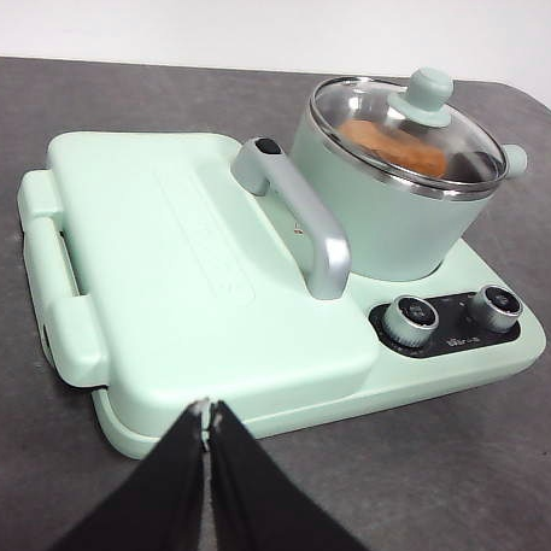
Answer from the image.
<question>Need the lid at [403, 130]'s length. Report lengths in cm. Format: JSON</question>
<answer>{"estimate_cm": 15.2}</answer>
